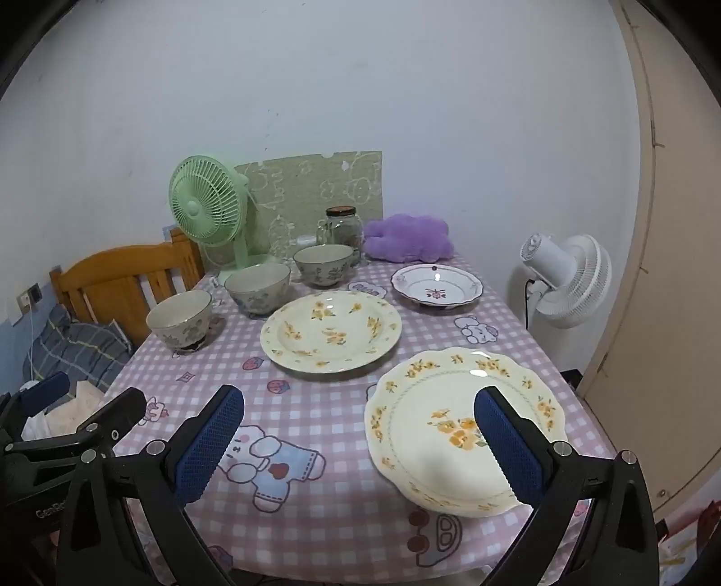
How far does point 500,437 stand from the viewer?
8.1 centimetres

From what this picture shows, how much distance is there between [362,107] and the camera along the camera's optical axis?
0.568 m

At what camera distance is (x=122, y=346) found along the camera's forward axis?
770 mm

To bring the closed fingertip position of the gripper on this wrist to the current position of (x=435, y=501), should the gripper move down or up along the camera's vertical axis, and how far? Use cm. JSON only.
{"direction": "down", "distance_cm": 11.6}

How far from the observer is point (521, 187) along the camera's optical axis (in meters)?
0.669

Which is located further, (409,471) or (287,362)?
(287,362)

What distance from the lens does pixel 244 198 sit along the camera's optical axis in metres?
0.495

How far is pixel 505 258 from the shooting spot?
0.782m

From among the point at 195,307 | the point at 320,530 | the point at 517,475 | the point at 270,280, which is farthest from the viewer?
the point at 270,280

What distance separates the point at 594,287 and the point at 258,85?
0.992 metres

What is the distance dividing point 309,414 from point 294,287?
0.342 m

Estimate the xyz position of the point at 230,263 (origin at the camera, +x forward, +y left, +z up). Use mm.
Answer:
(692, 348, 124)

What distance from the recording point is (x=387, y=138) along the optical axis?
0.612 meters

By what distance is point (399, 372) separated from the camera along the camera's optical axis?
30.7 cm

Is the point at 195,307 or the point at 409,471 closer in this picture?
the point at 409,471

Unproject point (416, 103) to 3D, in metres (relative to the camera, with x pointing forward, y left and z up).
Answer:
(0.560, -0.151, 0.531)

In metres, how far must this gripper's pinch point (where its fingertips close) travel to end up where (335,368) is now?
0.193

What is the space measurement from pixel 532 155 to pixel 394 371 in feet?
2.557

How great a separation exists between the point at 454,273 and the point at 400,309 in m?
0.161

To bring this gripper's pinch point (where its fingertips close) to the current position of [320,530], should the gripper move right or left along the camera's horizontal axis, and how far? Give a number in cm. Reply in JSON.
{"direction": "left", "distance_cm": 3.4}

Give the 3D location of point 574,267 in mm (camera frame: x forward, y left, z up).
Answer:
(572, -581, 112)

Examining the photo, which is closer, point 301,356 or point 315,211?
point 301,356

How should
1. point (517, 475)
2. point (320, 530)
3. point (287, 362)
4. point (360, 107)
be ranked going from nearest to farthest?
point (517, 475) → point (320, 530) → point (287, 362) → point (360, 107)

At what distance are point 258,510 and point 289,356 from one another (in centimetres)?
19.2

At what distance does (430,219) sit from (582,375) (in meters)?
1.215

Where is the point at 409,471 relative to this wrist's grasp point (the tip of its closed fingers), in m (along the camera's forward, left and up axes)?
(0.093, -0.047, -0.114)

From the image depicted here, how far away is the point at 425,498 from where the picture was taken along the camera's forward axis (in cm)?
17.7
